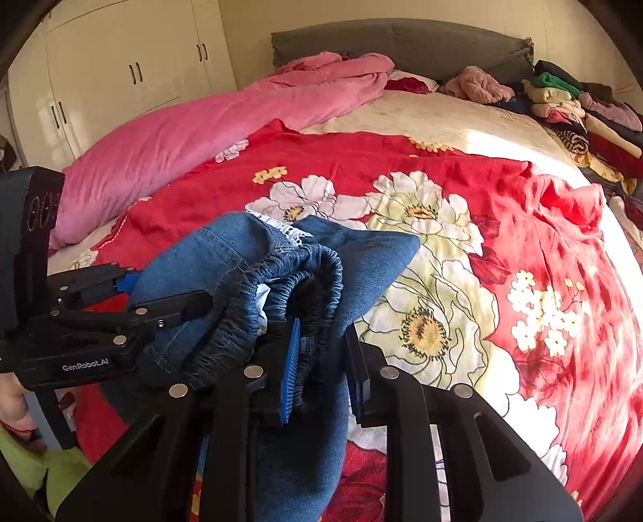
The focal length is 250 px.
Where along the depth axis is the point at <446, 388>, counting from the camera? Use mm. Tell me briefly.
About 137 millimetres.

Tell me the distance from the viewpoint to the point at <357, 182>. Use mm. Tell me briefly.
The point at <357, 182> sits about 312 millimetres away.

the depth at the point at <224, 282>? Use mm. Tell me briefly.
The depth is 161 millimetres.

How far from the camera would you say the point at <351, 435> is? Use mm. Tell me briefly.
Estimated at 125 millimetres.

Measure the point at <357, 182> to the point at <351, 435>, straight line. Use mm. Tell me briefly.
Roughly 286 millimetres in a straight line.

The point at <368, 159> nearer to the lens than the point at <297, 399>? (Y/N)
N.

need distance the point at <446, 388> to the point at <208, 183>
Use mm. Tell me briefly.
Roughly 403 millimetres in a straight line.

